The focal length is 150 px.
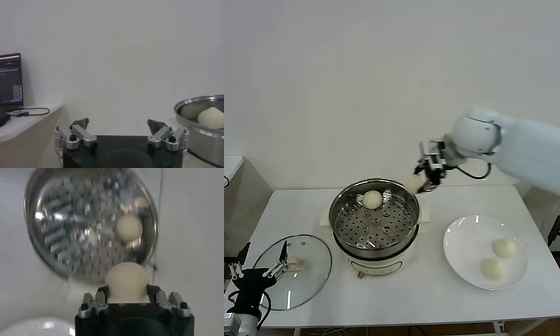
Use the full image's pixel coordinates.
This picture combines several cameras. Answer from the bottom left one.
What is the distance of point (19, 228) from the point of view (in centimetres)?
45.9

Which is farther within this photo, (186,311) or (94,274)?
(94,274)

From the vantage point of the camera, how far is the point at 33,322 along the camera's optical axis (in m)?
0.40

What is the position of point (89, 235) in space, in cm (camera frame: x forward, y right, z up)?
(38.0, -5.5, 4.0)

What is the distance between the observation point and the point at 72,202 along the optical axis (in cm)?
37.7

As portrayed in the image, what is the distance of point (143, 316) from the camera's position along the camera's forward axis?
14.4cm

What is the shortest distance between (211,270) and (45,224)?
66.2 centimetres

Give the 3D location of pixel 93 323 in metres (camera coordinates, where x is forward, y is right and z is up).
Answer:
(0.139, -0.017, -0.067)

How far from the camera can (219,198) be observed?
687mm

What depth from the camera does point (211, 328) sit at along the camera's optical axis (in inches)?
22.01

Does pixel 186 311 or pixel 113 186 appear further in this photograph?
pixel 113 186

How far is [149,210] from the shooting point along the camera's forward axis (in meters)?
0.41

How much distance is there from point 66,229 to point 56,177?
0.12 meters

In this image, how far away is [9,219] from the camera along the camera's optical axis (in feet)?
1.49

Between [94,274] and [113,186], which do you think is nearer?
[94,274]

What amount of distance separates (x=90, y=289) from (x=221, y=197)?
76.8 centimetres

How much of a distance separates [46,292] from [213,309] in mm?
639
